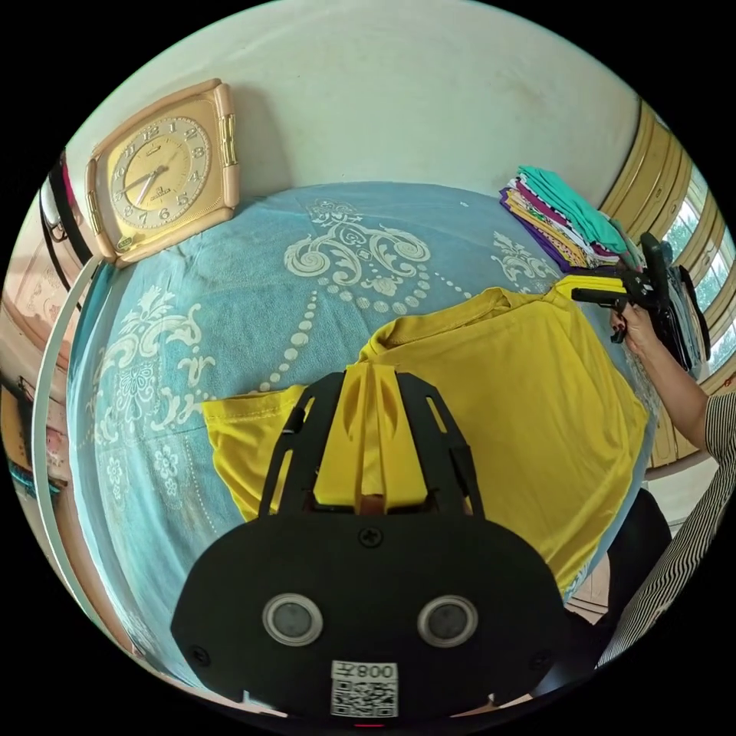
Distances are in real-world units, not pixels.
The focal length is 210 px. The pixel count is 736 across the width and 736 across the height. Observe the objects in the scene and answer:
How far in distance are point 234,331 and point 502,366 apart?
1.189 feet

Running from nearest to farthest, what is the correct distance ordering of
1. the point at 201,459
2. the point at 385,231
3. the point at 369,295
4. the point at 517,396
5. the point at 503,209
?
1. the point at 201,459
2. the point at 517,396
3. the point at 369,295
4. the point at 385,231
5. the point at 503,209

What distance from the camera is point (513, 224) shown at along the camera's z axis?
1.670 feet

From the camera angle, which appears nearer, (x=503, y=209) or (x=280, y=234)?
(x=280, y=234)

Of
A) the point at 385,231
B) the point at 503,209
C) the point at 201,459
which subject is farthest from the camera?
the point at 503,209

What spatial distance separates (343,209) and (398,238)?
0.155 metres

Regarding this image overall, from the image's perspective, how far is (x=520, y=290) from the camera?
35.6cm

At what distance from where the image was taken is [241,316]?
259 millimetres

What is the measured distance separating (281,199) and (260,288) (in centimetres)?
32.9

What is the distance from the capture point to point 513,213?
0.528m

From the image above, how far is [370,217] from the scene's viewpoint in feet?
1.268

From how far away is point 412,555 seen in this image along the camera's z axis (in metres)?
0.042

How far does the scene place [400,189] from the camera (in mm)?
476

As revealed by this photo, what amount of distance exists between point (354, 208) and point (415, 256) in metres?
0.203

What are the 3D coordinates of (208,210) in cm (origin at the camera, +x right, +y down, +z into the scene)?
(-37.9, -37.7, 32.0)

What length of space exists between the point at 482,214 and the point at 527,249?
0.170m

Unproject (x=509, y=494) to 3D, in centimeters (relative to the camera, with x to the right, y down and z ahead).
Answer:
(14.8, 13.1, 18.1)

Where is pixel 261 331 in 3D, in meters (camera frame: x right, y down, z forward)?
(-0.144, -0.054, 0.253)

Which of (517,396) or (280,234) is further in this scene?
(280,234)

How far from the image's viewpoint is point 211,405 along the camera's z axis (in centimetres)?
18.8

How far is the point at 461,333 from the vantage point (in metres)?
0.273

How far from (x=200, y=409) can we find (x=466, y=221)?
0.664 metres

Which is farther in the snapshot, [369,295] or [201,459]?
[369,295]
